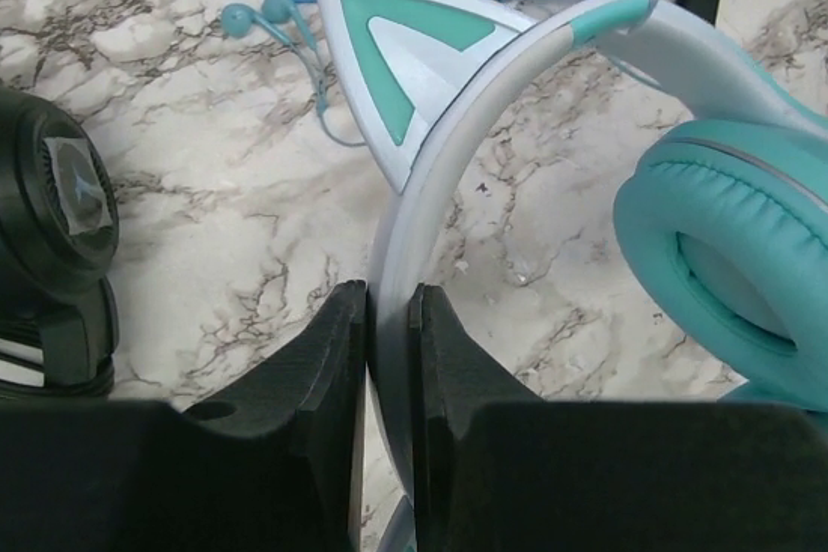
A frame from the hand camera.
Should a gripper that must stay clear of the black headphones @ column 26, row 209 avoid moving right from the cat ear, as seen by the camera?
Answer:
no
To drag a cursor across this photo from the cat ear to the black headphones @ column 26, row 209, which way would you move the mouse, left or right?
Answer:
left
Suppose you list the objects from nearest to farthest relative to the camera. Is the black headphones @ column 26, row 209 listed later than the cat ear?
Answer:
yes
